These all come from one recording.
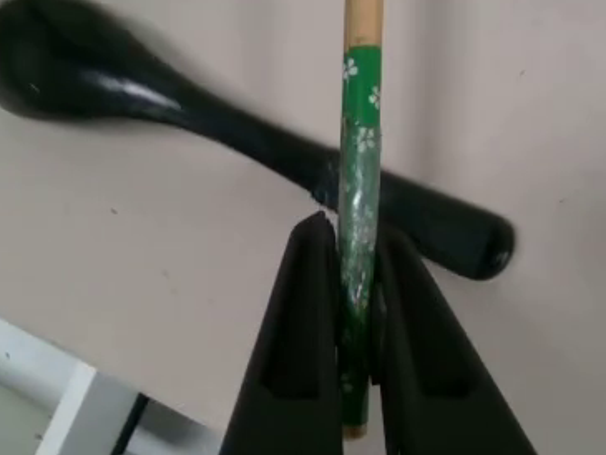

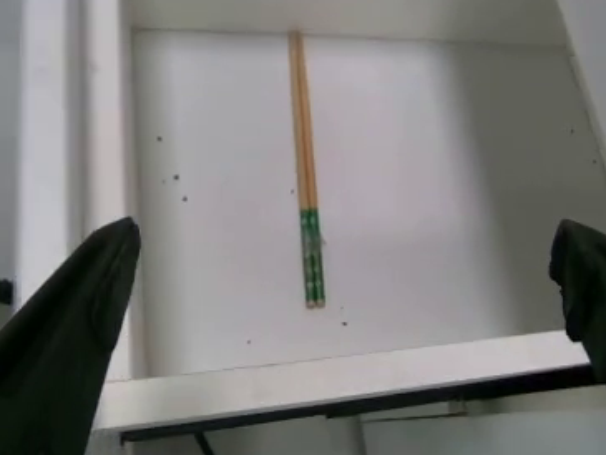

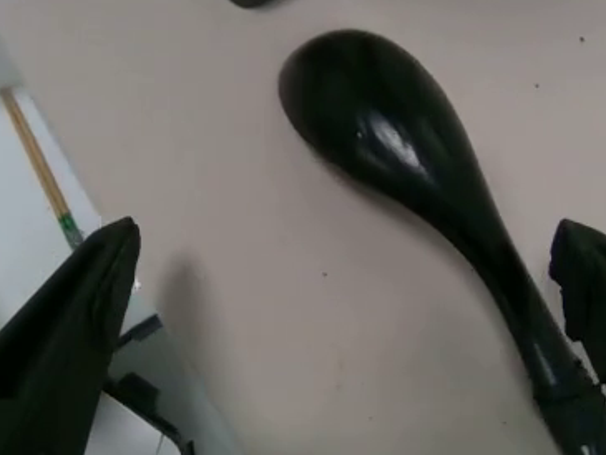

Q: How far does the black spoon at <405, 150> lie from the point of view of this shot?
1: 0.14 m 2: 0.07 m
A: 1
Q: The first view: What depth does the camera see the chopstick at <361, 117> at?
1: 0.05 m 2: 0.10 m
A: 2
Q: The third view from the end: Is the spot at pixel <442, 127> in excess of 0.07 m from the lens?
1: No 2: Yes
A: 2
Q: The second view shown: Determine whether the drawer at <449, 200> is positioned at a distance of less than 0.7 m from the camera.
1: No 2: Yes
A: 2
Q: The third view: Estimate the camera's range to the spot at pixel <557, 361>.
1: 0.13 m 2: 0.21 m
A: 1
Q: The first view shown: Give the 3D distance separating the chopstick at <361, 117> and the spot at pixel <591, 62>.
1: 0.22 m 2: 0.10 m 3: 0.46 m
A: 2
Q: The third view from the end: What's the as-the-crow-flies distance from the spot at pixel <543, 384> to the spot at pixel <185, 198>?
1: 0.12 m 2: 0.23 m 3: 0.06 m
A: 1
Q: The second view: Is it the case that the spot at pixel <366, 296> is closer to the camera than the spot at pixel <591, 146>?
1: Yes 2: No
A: 1
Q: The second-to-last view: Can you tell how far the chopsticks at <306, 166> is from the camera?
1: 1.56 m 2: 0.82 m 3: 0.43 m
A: 3
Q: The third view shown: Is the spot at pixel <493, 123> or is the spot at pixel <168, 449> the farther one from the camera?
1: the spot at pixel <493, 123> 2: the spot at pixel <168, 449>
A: 2
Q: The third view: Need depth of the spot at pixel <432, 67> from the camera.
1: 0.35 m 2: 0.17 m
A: 2
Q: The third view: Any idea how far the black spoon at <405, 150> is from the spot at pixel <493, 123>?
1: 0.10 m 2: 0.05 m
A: 2
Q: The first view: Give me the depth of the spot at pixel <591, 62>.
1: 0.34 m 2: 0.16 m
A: 2
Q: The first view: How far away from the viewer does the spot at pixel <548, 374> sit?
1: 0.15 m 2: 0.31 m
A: 1
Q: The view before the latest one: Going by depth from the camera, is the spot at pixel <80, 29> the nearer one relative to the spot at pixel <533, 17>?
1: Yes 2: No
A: 1
